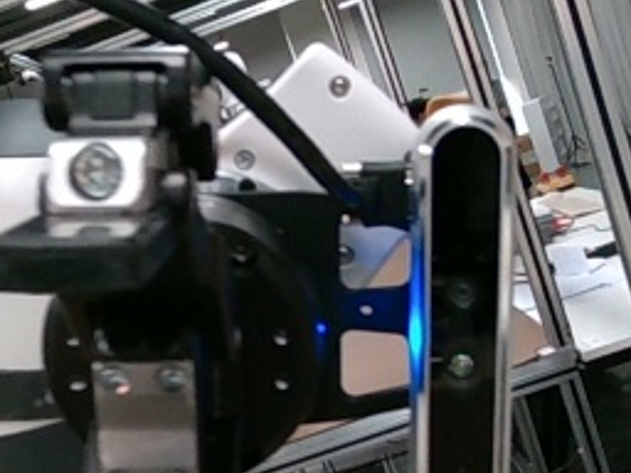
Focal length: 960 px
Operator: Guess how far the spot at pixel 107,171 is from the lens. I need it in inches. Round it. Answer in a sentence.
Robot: The camera is 6 inches from the spot at pixel 107,171.
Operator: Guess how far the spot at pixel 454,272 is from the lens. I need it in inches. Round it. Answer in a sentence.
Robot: The camera is 9 inches from the spot at pixel 454,272.
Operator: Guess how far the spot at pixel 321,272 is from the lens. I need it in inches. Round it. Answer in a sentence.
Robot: The camera is 10 inches from the spot at pixel 321,272.
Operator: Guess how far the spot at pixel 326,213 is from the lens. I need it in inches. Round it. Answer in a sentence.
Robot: The camera is 10 inches from the spot at pixel 326,213.
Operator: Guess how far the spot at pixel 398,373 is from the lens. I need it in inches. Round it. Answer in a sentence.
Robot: The camera is 11 inches from the spot at pixel 398,373.
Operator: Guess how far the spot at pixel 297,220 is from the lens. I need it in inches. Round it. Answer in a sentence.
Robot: The camera is 10 inches from the spot at pixel 297,220.
